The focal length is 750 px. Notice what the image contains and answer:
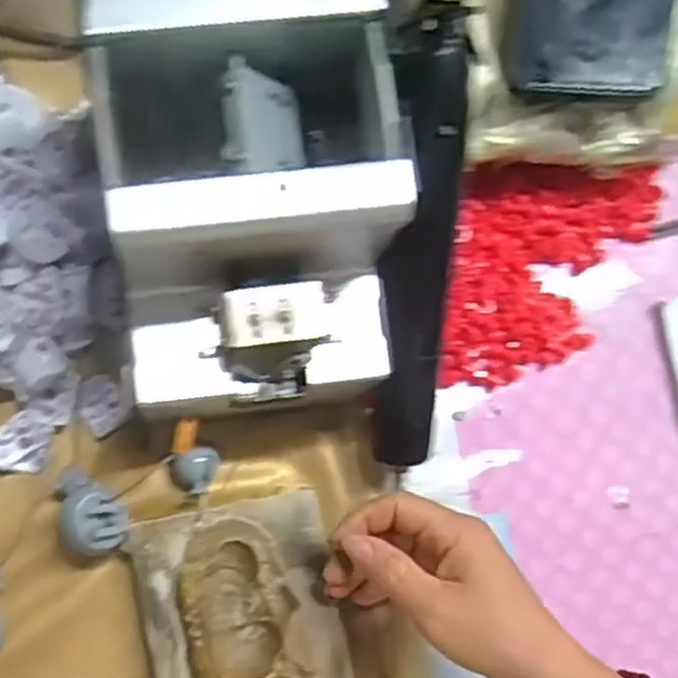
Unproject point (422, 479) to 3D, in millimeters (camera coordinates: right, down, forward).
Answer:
(47, 88, 455)

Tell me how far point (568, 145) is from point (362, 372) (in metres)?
0.196

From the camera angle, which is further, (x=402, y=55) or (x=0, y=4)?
(x=0, y=4)

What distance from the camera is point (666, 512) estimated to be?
0.476 metres

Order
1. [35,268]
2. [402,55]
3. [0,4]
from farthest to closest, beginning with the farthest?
[0,4]
[35,268]
[402,55]

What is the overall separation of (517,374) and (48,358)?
0.908ft

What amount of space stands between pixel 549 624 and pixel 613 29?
1.027ft

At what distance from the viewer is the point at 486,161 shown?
18.45 inches

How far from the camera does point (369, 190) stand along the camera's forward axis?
0.322 meters

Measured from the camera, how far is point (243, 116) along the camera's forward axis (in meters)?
0.336

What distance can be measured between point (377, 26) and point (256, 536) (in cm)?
24.4

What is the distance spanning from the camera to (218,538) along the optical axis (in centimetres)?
38.2

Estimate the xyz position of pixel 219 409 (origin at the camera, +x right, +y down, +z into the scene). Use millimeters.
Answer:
(-62, 38, 374)

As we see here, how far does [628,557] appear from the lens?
1.521ft

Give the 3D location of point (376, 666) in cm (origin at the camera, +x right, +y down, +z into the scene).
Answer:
(2.1, 19.0, 41.2)

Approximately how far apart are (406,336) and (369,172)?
3.89 inches

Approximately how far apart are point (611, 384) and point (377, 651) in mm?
221

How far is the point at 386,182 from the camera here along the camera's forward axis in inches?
12.78

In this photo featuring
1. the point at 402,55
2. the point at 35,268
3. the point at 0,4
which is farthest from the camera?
the point at 0,4

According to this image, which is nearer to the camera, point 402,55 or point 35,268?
point 402,55

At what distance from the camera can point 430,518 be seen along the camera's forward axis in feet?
1.159

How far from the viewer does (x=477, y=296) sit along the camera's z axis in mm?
476
